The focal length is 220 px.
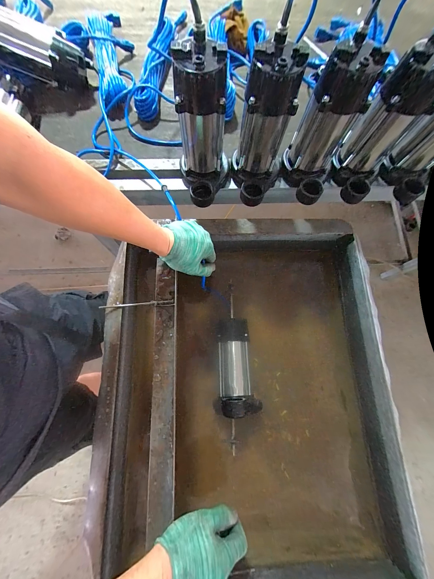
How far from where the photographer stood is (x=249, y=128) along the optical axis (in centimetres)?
43.5

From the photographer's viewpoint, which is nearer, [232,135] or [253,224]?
[253,224]

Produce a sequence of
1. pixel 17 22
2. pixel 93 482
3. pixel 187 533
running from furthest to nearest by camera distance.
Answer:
pixel 17 22, pixel 93 482, pixel 187 533

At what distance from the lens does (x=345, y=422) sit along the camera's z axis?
1.917ft

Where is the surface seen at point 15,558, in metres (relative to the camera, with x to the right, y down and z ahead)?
(-0.911, 1.218, 0.979)

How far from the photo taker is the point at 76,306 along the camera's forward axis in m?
0.556

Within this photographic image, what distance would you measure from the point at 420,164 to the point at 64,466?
1.806m

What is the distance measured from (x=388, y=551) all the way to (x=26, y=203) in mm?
881

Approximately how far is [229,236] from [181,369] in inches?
15.69

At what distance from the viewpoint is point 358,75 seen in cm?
34.8

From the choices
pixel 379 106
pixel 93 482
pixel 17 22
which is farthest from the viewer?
pixel 17 22

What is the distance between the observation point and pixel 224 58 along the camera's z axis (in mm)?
336

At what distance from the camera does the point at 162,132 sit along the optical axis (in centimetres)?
61.0

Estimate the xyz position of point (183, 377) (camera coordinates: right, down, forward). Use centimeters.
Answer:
(-9.8, 25.7, 62.9)

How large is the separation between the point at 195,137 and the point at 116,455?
0.679 m

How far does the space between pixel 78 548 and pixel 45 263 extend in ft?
4.895

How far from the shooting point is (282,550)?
469 mm

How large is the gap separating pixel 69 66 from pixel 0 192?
0.644 metres

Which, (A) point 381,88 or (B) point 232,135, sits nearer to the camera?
(A) point 381,88

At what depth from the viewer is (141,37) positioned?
71.3 centimetres

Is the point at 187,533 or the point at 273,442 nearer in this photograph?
the point at 187,533

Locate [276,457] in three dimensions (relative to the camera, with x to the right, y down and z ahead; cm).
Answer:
(15.4, 43.4, 56.0)

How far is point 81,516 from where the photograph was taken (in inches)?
40.33
